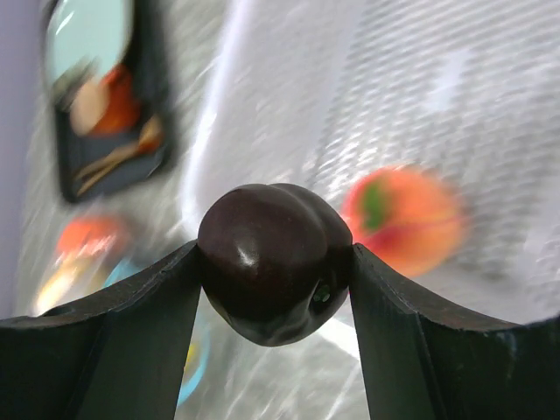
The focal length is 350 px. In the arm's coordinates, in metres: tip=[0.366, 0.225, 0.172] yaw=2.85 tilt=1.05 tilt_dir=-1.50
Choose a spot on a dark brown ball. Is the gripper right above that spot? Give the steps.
Dark brown ball: pixel (273, 249)
Going straight down, the gripper lands at: (274, 250)
Error right in the image ≈ 0.016 m
Error up in the image ≈ 0.002 m
Image right, in the arm's axes = (cos(yaw), sin(yaw)) = (cos(2.85), sin(2.85)) = (-0.958, 0.287)
Image up, in the arm's axes = (-sin(yaw), cos(yaw)) = (-0.287, -0.958)
Move = error right × image right + error up × image up = 0.016 × (-0.958, 0.287) + 0.002 × (-0.287, -0.958) = (-0.016, 0.003) m
Target = tip + move = (0.366, 0.225) + (-0.016, 0.003) = (0.350, 0.228) m
Distance to move = √((-0.016)² + 0.003²) = 0.016 m
Lined up (within 0.02 m)? 0.016 < 0.02, so yes
